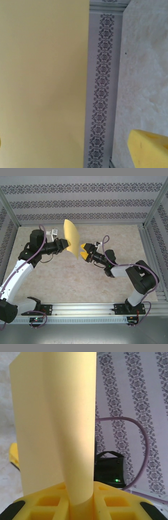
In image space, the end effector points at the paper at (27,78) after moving up.
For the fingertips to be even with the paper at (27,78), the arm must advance 6.7 cm.
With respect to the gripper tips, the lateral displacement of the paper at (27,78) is 3.8 cm to the left.
